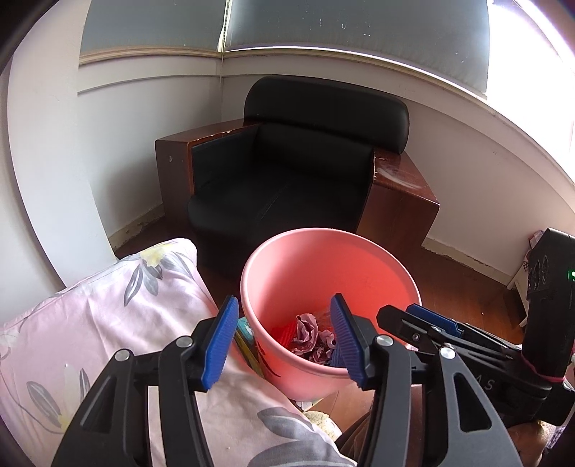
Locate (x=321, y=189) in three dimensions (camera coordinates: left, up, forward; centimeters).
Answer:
(-13.9, 21.1, 84.2)

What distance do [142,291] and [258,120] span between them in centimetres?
99.9

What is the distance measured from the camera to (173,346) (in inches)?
2.77

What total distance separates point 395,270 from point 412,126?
98.6cm

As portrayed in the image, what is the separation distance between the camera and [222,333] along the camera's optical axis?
0.090 metres

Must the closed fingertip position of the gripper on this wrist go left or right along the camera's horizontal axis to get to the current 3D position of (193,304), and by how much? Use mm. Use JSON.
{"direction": "left", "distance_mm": 107}

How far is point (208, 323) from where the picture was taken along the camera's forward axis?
9.2cm

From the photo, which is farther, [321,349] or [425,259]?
[425,259]

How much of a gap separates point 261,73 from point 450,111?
1052 millimetres

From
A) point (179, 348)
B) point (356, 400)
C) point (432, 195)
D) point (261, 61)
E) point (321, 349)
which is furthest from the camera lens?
point (261, 61)

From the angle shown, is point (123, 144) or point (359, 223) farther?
point (123, 144)

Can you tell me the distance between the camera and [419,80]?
0.701m

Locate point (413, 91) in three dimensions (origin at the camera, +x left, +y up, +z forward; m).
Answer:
(-0.619, 0.743, 0.751)

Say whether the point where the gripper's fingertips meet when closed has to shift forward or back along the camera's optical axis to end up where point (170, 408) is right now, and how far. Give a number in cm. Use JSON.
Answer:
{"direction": "back", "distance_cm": 8.7}

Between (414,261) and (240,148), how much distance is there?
1080 millimetres

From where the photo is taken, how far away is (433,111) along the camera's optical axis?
772 mm

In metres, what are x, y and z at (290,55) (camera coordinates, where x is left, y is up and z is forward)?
(-0.027, 1.013, 0.874)

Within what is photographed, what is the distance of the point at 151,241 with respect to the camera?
1000mm

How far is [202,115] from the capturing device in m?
1.165

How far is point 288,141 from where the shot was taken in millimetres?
923

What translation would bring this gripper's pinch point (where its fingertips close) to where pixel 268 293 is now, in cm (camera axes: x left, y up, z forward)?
(2.6, -3.8, 19.1)

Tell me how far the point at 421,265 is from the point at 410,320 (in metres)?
1.185

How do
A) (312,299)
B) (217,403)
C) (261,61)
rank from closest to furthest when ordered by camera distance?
(217,403) < (312,299) < (261,61)

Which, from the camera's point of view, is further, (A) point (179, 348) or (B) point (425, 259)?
(B) point (425, 259)

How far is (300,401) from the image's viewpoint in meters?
0.326

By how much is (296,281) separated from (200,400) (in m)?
0.241

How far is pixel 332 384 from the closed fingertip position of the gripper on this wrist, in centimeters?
14.8
